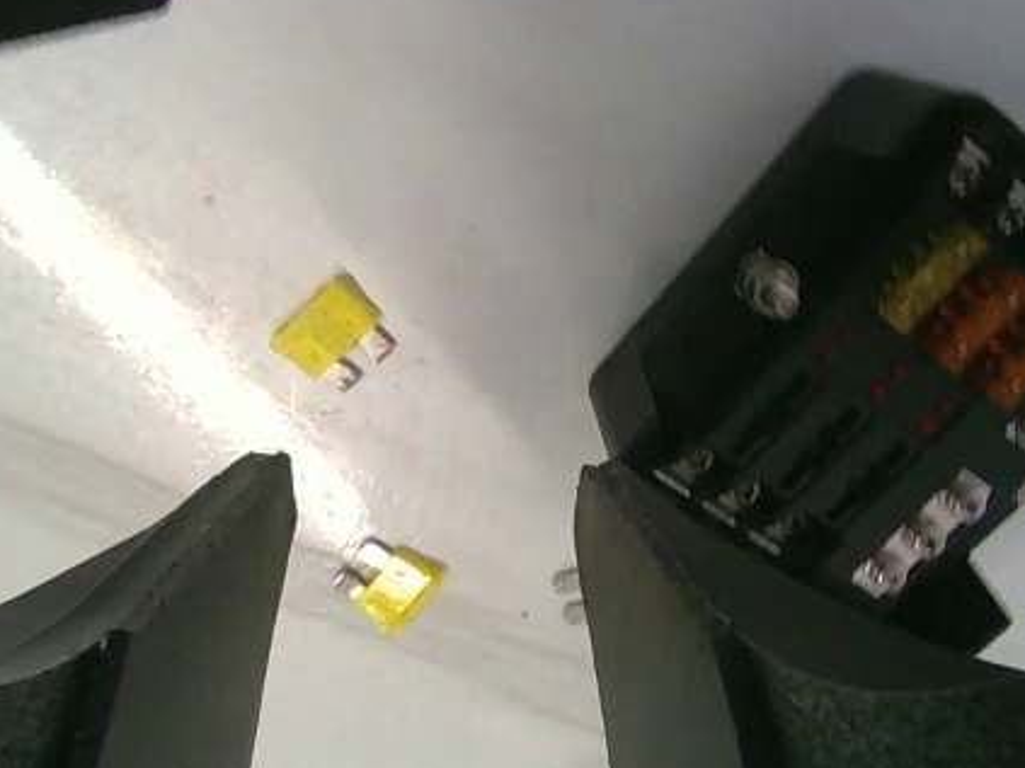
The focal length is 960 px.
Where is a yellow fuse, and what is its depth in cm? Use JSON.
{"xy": [391, 582], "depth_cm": 21.5}
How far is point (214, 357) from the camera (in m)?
0.194
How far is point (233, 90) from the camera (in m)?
0.172
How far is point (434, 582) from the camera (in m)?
0.215
